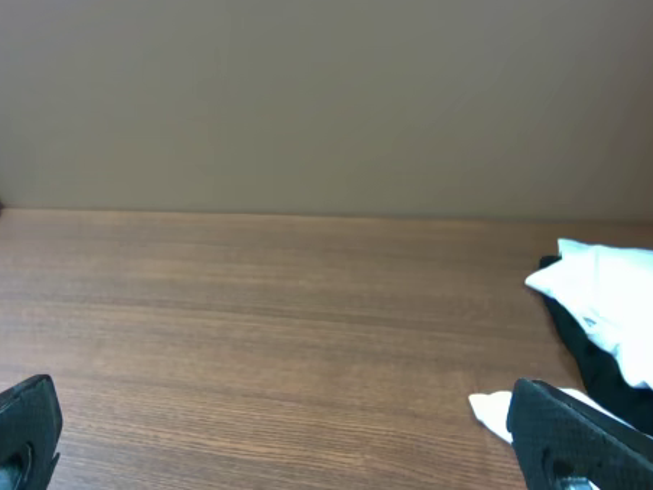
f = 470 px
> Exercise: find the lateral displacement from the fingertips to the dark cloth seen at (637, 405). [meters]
0.23 meters right
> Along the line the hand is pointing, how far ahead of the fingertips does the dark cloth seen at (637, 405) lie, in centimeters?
~16 centimeters
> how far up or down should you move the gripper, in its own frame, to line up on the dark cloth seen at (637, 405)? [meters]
0.16 meters down
